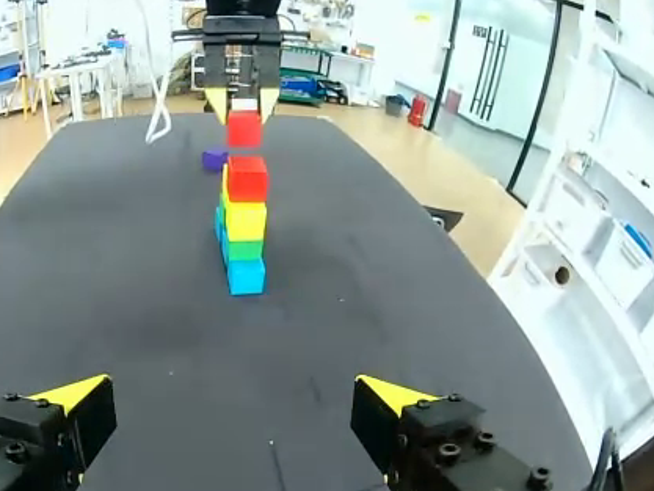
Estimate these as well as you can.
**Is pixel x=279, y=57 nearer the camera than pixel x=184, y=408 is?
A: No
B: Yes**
A

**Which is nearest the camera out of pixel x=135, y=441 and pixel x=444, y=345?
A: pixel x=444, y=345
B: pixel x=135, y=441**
B

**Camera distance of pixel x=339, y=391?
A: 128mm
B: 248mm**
B

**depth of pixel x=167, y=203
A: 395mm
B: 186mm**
A

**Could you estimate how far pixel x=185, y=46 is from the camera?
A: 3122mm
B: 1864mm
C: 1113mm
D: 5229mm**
A

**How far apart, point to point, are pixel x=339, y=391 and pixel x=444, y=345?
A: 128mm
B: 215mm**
A

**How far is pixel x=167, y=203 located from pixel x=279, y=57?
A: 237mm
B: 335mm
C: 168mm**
A

